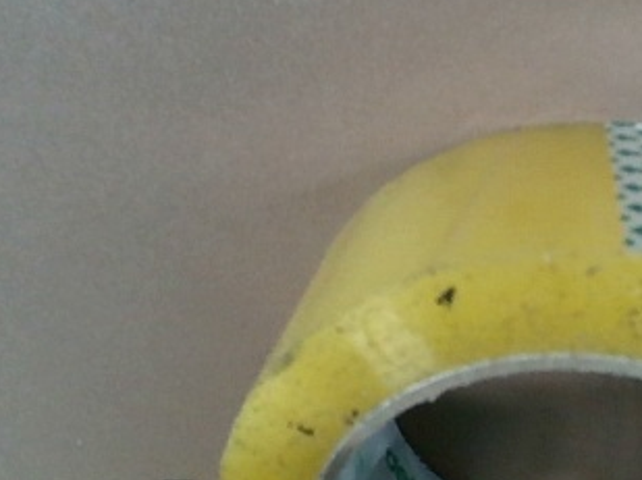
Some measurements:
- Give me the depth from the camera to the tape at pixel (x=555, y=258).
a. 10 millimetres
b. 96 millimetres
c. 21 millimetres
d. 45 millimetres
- b. 96 millimetres
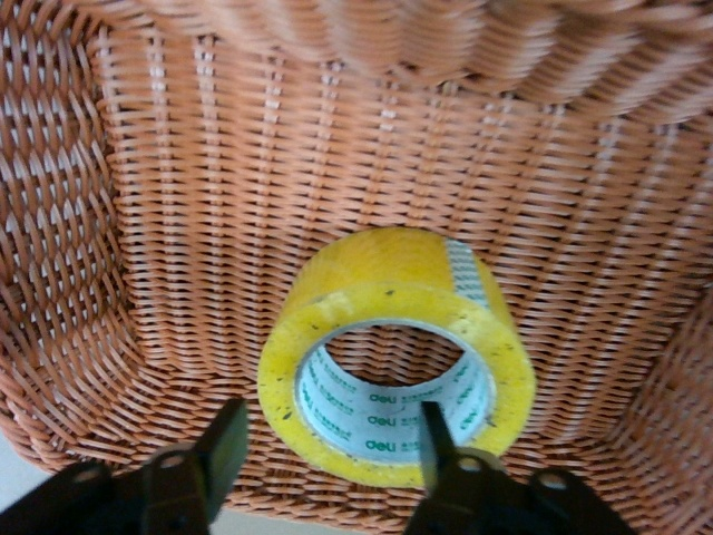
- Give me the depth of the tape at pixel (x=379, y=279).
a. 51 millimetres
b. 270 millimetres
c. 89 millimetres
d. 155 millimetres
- d. 155 millimetres
